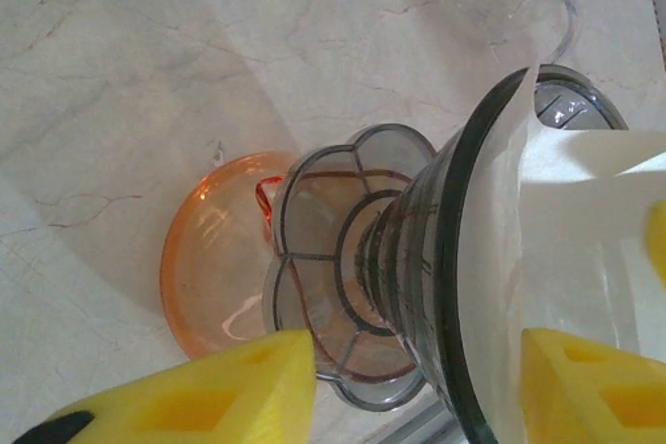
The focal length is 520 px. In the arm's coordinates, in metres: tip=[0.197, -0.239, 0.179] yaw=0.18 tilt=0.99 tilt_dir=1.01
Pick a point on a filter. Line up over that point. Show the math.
Filter: pixel (620, 217)
Where the gripper would land: (120, 311)
Error right in the picture: about 0.050 m
Error up in the picture: about 0.027 m
Picture right, in the arm's axes = (cos(yaw), sin(yaw)) = (cos(0.18), sin(0.18)) = (0.984, 0.179)
Picture up, in the arm's axes = (-sin(yaw), cos(yaw)) = (-0.179, 0.984)
Move = error right * picture right + error up * picture up = 0.050 * (0.984, 0.179) + 0.027 * (-0.179, 0.984) = (0.044, 0.036) m
Goal = tip + move = (0.197, -0.239) + (0.044, 0.036) = (0.241, -0.203) m
Length of the move = sqrt(0.044^2 + 0.036^2) = 0.057 m
Lined up to begin with (within 0.02 m)? 0.057 >= 0.02, so no
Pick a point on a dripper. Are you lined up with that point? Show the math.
Dripper: pixel (395, 263)
Where the gripper would land: (120, 311)
Error right in the picture: about 0.021 m
Error up in the picture: about 0.016 m
Picture right, in the arm's axes = (cos(yaw), sin(yaw)) = (cos(0.18), sin(0.18)) = (0.984, 0.179)
Picture up, in the arm's axes = (-sin(yaw), cos(yaw)) = (-0.179, 0.984)
Move = error right * picture right + error up * picture up = 0.021 * (0.984, 0.179) + 0.016 * (-0.179, 0.984) = (0.018, 0.020) m
Goal = tip + move = (0.197, -0.239) + (0.018, 0.020) = (0.215, -0.219) m
Length of the move = sqrt(0.018^2 + 0.020^2) = 0.027 m
Lined up (within 0.02 m)? 0.027 >= 0.02, so no
